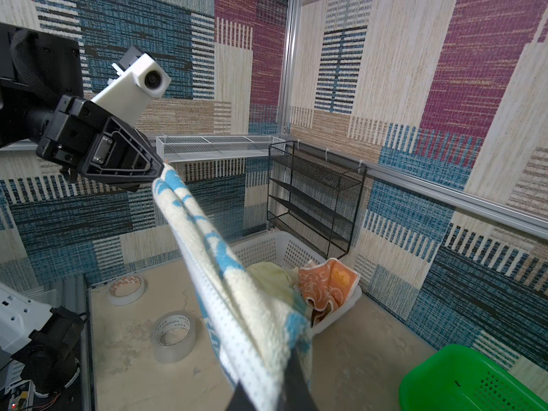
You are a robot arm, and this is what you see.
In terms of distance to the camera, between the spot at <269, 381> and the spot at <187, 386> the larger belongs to the spot at <187, 386>.
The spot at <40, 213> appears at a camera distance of 603 mm.
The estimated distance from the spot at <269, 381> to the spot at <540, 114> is 630 mm.
